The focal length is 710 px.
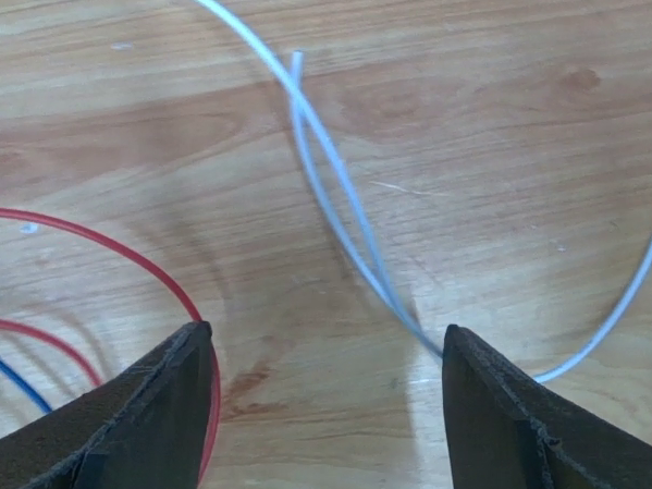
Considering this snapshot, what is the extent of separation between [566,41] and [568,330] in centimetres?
7.0

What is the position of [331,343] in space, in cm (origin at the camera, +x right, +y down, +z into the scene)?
(0.1, 2.3, 16.6)

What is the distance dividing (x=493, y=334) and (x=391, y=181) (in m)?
0.045

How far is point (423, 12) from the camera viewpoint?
0.165 meters

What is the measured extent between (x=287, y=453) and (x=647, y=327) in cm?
9.5

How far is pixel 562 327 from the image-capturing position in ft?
0.569

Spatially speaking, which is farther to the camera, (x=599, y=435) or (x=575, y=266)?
(x=575, y=266)

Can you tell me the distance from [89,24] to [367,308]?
0.089 meters

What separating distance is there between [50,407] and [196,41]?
3.48 inches

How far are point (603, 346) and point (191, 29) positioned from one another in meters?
0.125

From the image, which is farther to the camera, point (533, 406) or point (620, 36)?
point (620, 36)

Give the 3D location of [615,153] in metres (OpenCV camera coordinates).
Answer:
(0.071, -0.022, 0.173)

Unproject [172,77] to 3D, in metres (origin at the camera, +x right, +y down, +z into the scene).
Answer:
(-0.034, -0.037, 0.159)

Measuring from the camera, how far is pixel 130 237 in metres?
0.159

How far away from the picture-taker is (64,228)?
157 mm

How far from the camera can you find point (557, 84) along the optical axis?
17.0 centimetres

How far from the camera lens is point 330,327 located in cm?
16.6

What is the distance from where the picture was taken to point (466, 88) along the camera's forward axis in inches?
6.60

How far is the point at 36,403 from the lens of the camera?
0.517ft

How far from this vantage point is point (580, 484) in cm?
7.0
